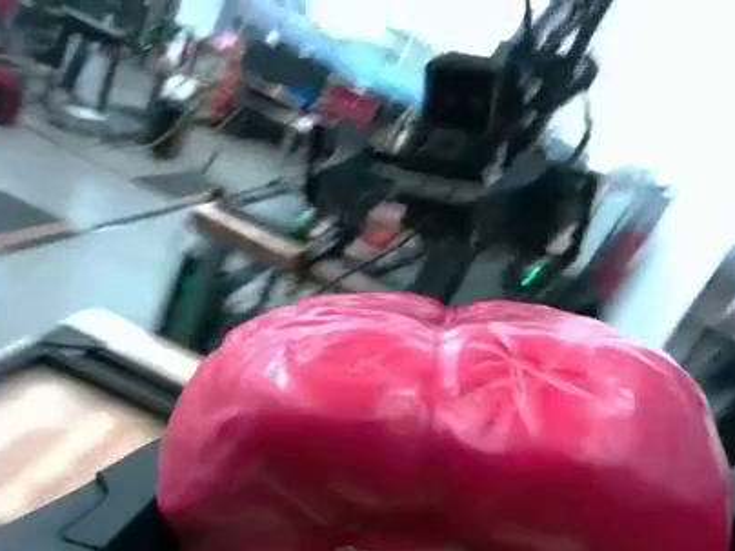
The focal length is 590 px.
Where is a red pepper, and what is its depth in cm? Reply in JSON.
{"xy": [448, 453], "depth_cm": 6.5}
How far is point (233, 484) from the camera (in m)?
0.068
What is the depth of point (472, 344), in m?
0.078
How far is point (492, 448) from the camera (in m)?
0.065
